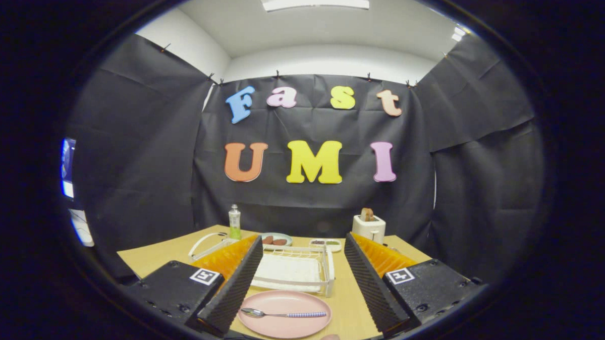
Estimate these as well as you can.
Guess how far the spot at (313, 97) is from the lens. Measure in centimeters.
Approximately 111.2 cm

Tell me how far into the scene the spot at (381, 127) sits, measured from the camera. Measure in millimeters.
Approximately 1042 mm

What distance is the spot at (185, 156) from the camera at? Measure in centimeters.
Approximately 94.0 cm

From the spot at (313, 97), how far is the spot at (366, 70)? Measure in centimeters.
Approximately 67.1 cm

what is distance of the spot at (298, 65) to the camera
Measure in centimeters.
Approximately 123.3 cm

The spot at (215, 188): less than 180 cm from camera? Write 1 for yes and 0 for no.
1

